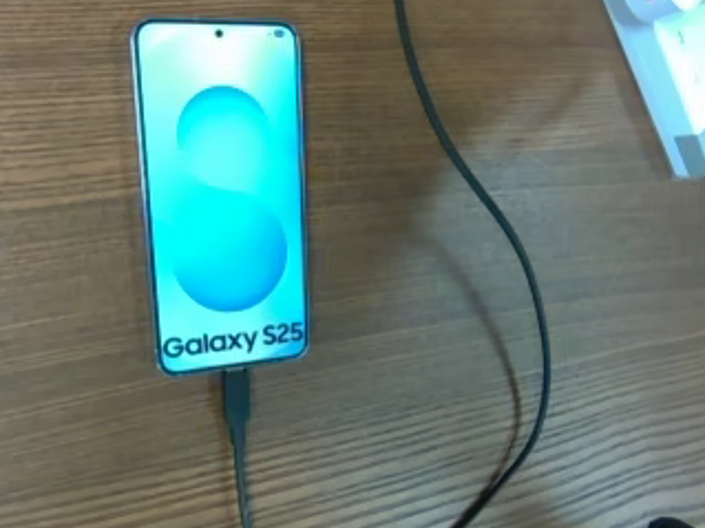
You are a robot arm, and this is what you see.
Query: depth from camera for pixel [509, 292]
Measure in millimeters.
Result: 387
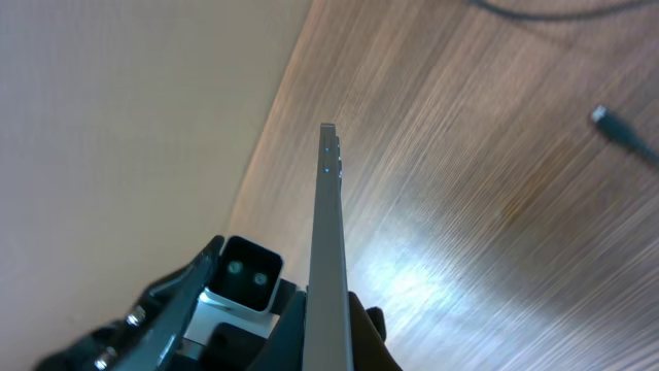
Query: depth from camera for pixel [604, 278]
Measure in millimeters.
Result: 259
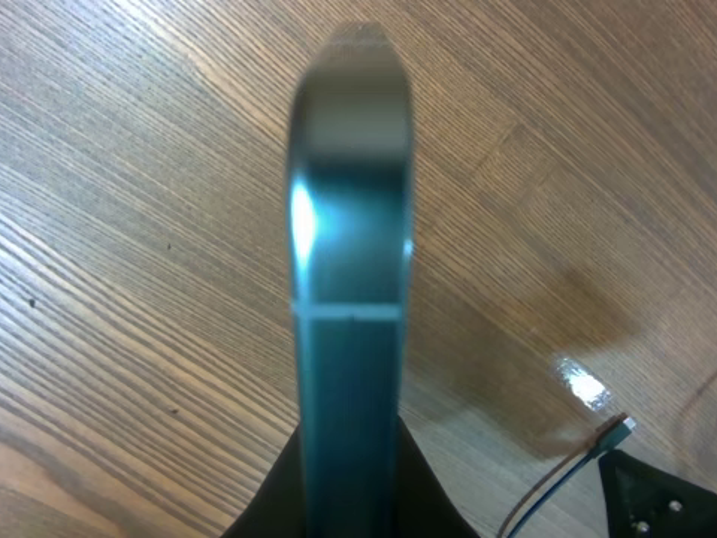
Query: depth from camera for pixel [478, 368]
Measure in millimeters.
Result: 328
